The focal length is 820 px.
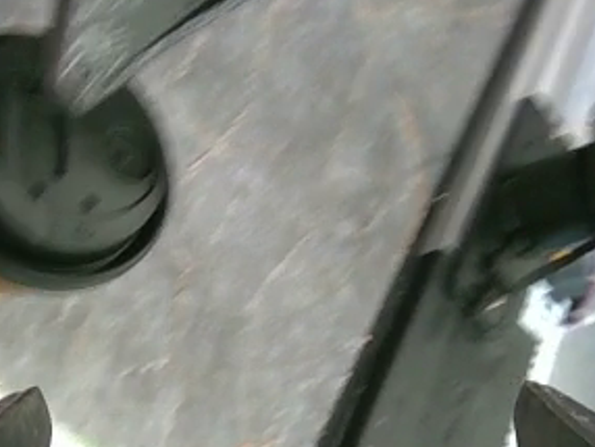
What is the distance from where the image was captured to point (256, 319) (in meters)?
0.428

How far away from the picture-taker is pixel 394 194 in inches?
20.51

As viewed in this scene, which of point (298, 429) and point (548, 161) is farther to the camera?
point (548, 161)

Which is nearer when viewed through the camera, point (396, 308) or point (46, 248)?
point (46, 248)

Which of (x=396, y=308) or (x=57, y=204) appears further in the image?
(x=396, y=308)

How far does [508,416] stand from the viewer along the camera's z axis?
53.9cm

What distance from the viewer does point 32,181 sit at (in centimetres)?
25.2

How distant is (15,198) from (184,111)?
193 millimetres

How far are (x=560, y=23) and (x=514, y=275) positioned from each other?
258 millimetres

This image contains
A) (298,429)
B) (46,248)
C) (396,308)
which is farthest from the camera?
(396,308)

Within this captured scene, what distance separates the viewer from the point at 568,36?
0.709 m

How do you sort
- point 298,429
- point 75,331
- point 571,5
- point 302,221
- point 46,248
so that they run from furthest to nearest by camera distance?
point 571,5
point 302,221
point 298,429
point 75,331
point 46,248

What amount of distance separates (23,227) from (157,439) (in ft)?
0.530

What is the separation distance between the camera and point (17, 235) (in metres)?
0.249

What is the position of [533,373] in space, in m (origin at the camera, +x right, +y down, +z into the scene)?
(0.167, 0.106, 0.571)

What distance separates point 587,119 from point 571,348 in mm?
203

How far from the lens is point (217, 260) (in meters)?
0.421

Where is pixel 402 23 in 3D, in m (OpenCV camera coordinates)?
(0.071, -0.134, 0.568)

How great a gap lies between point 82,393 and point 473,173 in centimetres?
32.5

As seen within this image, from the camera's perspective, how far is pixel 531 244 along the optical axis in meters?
0.559

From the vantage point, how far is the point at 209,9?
0.223m

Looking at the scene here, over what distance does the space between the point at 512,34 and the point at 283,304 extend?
1.121 feet

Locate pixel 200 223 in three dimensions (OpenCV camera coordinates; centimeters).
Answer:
(-5.0, 0.1, 42.0)
